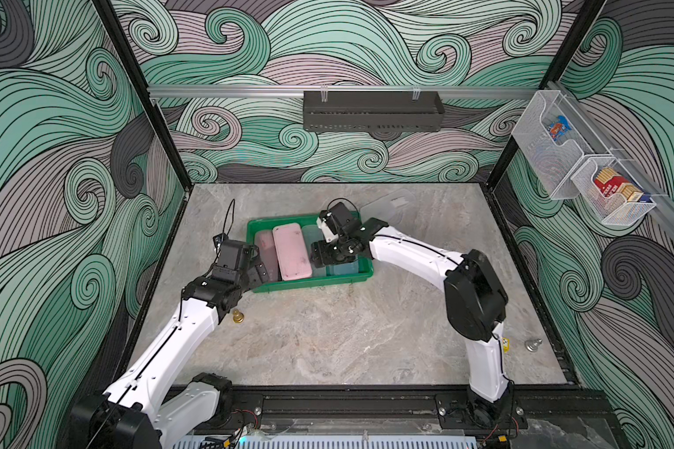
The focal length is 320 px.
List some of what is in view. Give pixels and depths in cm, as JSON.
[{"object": "blue red item in bin", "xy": [556, 130], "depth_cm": 85.6}, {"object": "small silver weight", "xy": [531, 345], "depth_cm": 83.1}]
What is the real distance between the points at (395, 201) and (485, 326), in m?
0.681
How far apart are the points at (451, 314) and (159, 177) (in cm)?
99.2
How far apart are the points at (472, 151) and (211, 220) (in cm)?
97.3
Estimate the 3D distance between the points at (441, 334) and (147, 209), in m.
0.953
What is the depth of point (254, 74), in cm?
94.7
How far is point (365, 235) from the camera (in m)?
0.663
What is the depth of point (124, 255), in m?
0.894
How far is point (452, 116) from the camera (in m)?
1.043
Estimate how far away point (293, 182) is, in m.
1.273
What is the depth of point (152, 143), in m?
1.046
